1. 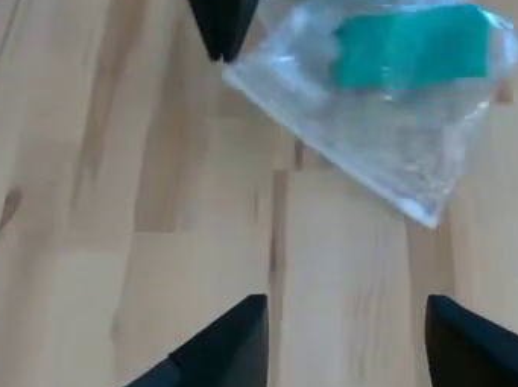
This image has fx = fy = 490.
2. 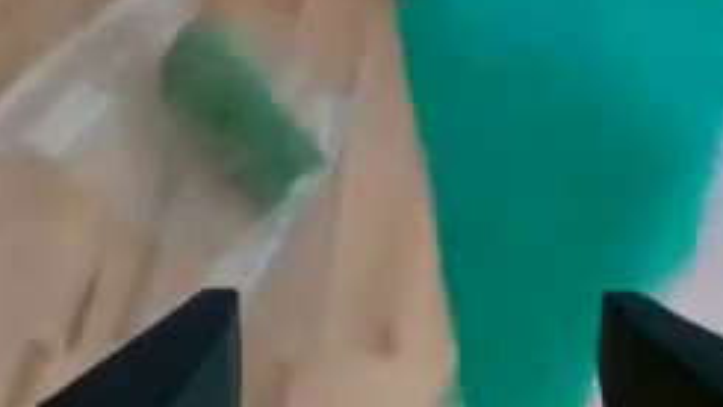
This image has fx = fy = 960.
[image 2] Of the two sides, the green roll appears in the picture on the left.
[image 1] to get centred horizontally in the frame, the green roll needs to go left.
